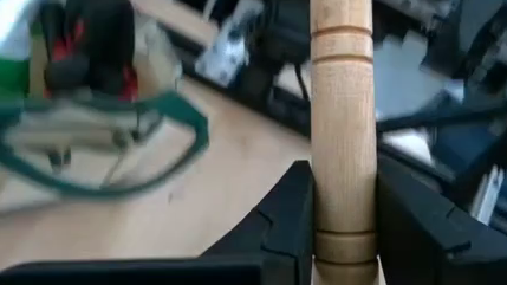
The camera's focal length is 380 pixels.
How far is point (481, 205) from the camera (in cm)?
54.8
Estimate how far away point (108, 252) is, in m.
0.313
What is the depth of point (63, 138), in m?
0.251
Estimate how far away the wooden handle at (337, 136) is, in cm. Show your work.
True size ≈ 1.6 cm
Edges: (311, 137), (374, 136)
Size in the image = √((374 - 311)² + (137 - 136)²) = 63 px
Distance = focal length × true size / size in the image = 380 × 1.6 / 63 = 9.7 cm
